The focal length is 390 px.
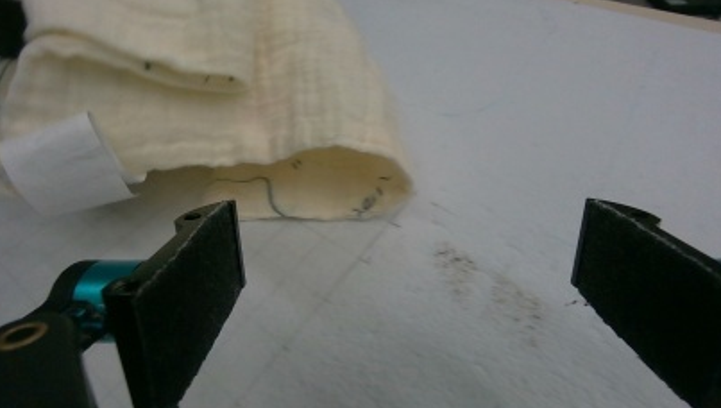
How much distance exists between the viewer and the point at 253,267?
169mm

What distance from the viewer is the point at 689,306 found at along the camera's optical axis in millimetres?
64

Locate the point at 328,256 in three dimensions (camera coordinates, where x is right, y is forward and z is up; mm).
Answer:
(-14, 170, -23)

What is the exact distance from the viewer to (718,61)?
258mm

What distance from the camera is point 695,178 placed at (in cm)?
19.1

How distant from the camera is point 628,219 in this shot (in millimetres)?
78

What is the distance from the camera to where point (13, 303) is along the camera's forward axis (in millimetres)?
163

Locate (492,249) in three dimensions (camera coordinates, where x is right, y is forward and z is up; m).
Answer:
(0.058, 0.169, -0.020)

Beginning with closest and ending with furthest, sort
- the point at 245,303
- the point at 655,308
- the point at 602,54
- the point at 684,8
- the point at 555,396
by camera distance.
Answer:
the point at 655,308 → the point at 555,396 → the point at 245,303 → the point at 602,54 → the point at 684,8

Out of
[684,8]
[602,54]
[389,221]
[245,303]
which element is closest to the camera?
[245,303]

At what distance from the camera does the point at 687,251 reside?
2.60 inches

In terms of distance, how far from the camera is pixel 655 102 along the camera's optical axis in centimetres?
23.2

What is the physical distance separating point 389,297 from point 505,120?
0.133 metres

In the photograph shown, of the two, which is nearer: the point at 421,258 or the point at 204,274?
the point at 204,274

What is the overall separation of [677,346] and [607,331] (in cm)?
8.9

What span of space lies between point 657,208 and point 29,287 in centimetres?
28.4

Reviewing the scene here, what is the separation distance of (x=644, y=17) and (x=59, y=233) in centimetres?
42.4

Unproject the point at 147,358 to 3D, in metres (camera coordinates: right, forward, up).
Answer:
(-0.034, 0.063, -0.025)

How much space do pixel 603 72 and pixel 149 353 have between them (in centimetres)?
29.6

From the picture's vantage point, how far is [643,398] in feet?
0.420

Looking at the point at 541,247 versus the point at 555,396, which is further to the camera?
the point at 541,247

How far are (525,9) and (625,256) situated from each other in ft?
1.016

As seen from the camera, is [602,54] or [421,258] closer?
[421,258]
